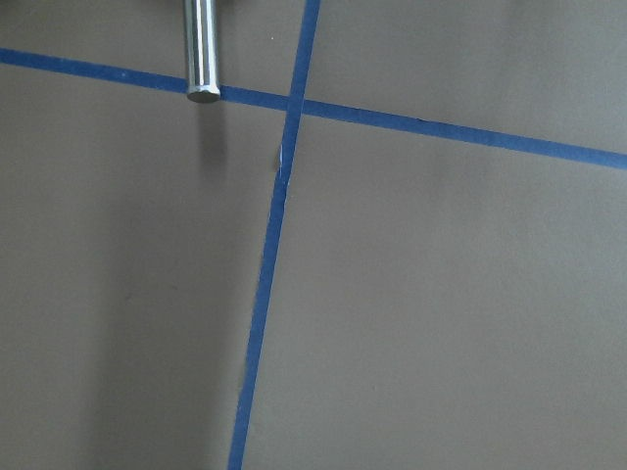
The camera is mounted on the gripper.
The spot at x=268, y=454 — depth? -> It's 0.322 metres away.
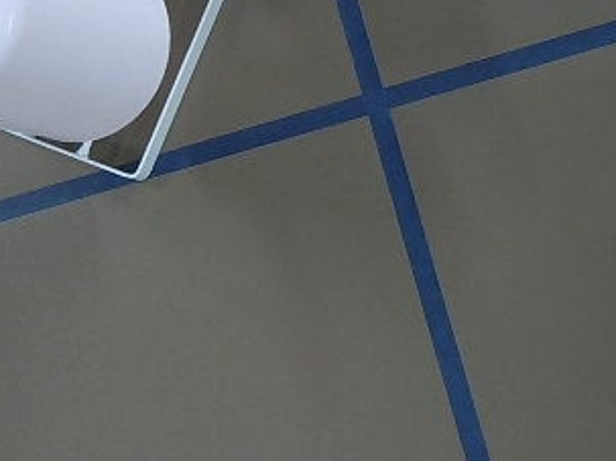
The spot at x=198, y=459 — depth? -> It's 0.430 metres away.
